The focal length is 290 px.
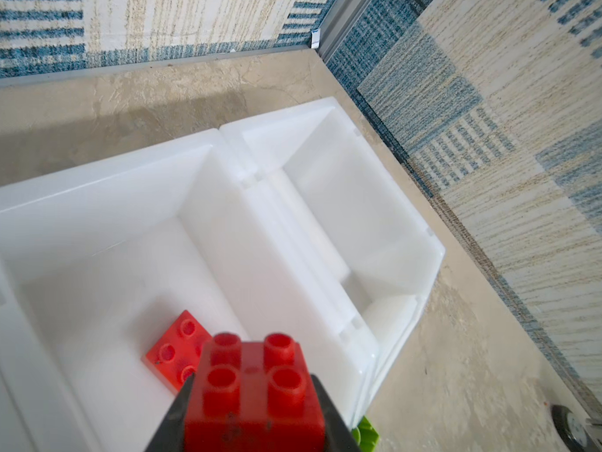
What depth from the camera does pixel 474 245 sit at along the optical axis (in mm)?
486

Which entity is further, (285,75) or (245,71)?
(285,75)

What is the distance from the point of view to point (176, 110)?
0.247 meters

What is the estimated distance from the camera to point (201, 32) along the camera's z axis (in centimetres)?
30.1

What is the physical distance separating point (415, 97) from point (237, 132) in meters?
0.366

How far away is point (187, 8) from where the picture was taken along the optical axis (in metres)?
0.268

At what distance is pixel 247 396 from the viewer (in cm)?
7.4

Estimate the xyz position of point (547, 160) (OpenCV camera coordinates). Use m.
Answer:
(0.283, -0.072, 0.401)

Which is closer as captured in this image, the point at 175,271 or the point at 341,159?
the point at 175,271

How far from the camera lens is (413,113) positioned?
0.460 metres

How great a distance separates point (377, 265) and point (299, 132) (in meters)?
0.125

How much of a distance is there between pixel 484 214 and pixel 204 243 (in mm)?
415

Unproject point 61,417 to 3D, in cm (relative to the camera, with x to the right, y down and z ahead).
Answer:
(-7.2, 5.4, 7.8)

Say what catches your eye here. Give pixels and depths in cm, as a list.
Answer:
- red lego (256, 421): 6.7 cm

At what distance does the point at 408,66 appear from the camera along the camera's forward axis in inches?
17.24

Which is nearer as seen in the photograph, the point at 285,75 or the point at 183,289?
the point at 183,289

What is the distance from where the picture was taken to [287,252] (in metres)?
0.153

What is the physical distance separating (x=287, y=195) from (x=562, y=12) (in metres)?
0.333
